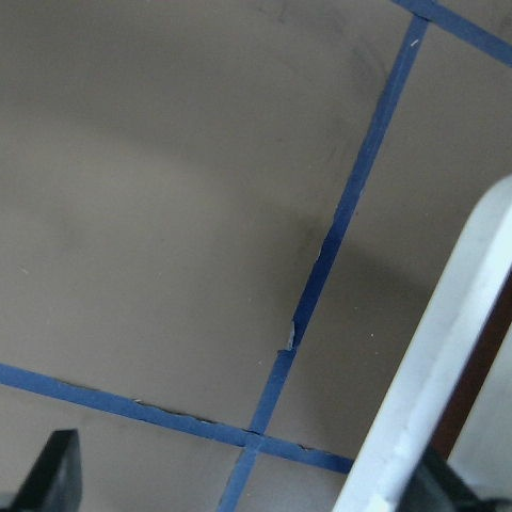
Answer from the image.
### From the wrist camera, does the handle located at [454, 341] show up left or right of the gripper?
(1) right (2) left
1

